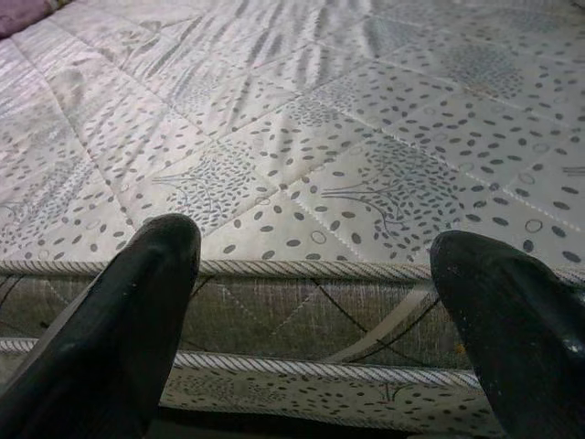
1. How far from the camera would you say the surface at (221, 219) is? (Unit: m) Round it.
That's 0.27 m.
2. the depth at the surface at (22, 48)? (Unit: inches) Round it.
It's about 29 in away.
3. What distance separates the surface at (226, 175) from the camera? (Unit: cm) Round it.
31 cm from the camera.
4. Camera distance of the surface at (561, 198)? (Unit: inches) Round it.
9 in or so.
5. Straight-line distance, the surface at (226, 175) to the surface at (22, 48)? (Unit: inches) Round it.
About 28 in.
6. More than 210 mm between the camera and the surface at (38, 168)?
yes
